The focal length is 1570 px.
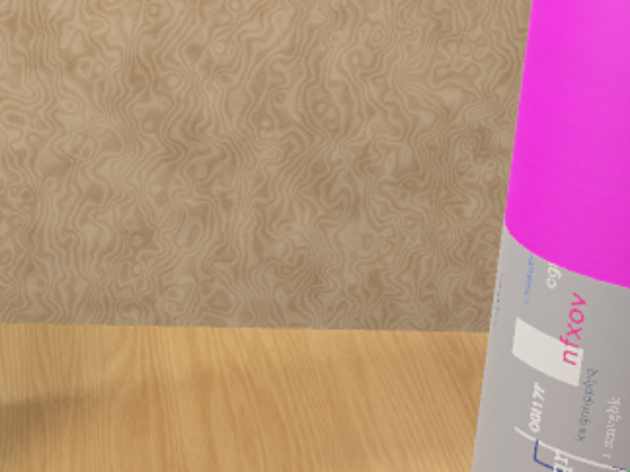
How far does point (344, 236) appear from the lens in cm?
108.8

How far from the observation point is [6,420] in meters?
0.641

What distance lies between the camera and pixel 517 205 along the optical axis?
44.0cm

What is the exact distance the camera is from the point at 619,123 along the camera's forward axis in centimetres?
40.4

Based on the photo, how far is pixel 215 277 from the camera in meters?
1.086
